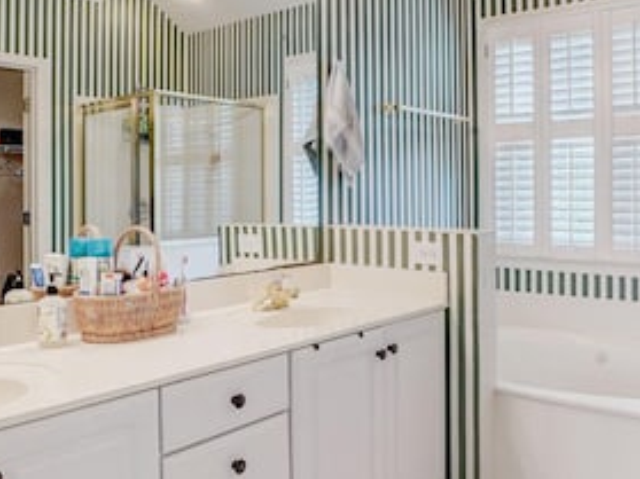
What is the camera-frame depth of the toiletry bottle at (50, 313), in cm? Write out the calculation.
Edges: (50, 286), (52, 346)
Actual size across the view ≈ 15.3 cm
Apparent size = √((52 − 50)² + (346 − 286)²) = 60 px
Focal length ≈ 680 px
Depth = focal length × actual size ÷ apparent size = 680 × 15.3 ÷ 60 = 173.4 cm
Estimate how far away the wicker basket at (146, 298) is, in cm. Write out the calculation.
Edges: (130, 226), (130, 342)
Actual size across the view ≈ 30.3 cm
Apparent size = 342 − 226 = 116 px
Depth = focal length × actual size ÷ apparent size = 680 × 30.3 ÷ 116 = 177.6 cm
